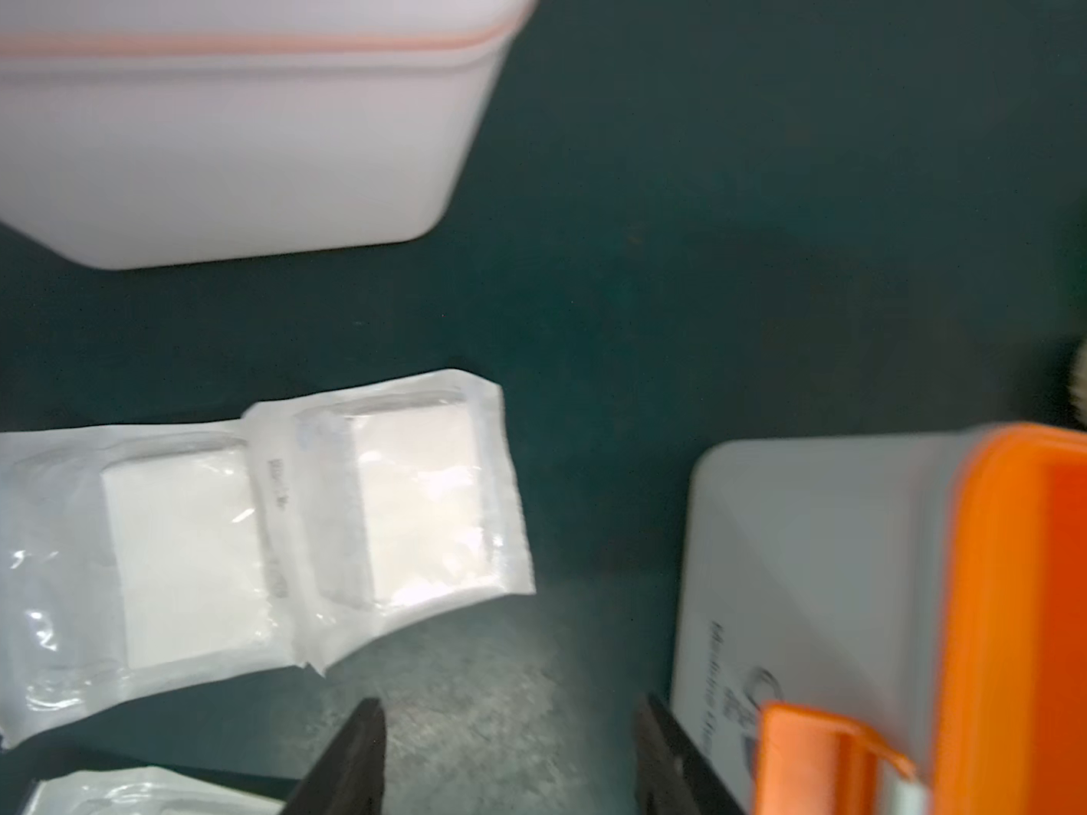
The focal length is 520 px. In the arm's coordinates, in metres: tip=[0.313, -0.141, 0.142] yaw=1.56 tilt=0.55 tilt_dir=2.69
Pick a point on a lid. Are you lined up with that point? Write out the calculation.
Lid: at (181, 33)
Going straight down, the gripper lands at: (430, 578)
Gap right in the image ≈ -0.054 m
Gap up in the image ≈ 0.113 m
Image right, in the arm's axes = (cos(yaw), sin(yaw)) = (cos(1.56), sin(1.56)) = (0.011, 1.000)
Image up, in the arm's axes = (-sin(yaw), cos(yaw)) = (-1.000, 0.011)
Move = gap right · image right + gap up · image up = -0.054 · (0.011, 1.000) + 0.113 · (-1.000, 0.011) = (-0.114, -0.053) m
Goal = tip + move = (0.313, -0.141) + (-0.114, -0.053) = (0.199, -0.194) m
Distance to move = √((-0.114)² + (-0.053)²) = 0.126 m
Lined up (within 0.02 m)? 0.126 ≥ 0.02, so no
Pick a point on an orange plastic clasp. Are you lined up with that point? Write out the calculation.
Orange plastic clasp: at (819, 754)
Going straight down, the gripper lands at: (430, 578)
Gap right in the image ≈ 0.105 m
Gap up in the image ≈ -0.036 m
Image right, in the arm's axes = (cos(yaw), sin(yaw)) = (cos(1.56), sin(1.56)) = (0.011, 1.000)
Image up, in the arm's axes = (-sin(yaw), cos(yaw)) = (-1.000, 0.011)
Move = gap right · image right + gap up · image up = 0.105 · (0.011, 1.000) + (-0.036) · (-1.000, 0.011) = (0.037, 0.105) m
Goal = tip + move = (0.313, -0.141) + (0.037, 0.105) = (0.350, -0.036) m
Distance to move = √(0.037² + 0.105²) = 0.111 m
Lined up (within 0.02 m)? 0.111 ≥ 0.02, so no
